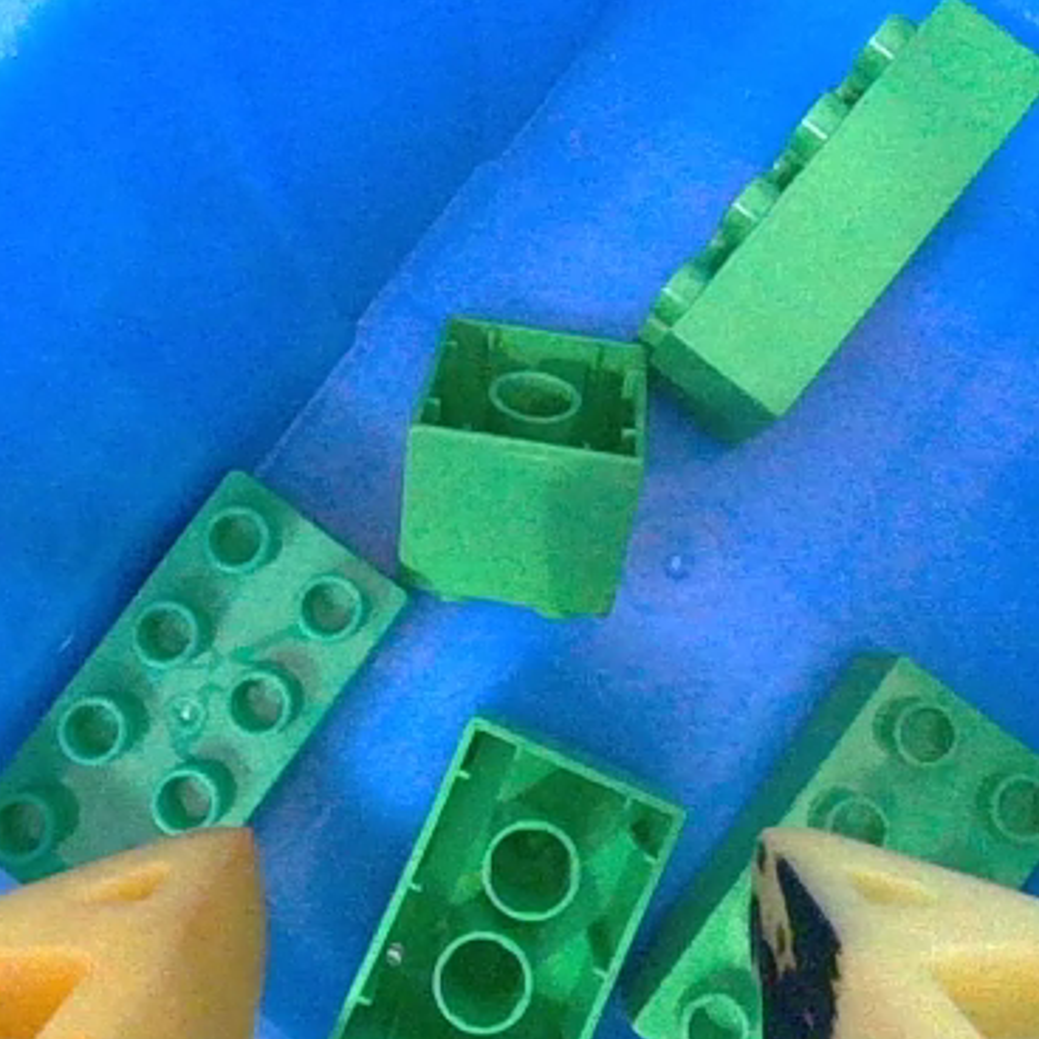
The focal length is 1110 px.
**Does the green lego at (743,326) lie within pixel columns width / 2 to width?**
yes

**Looking from the camera, should the label 'the small green brick at (523,472) is on the right of the green lego at (743,326)' be rejected?**
yes

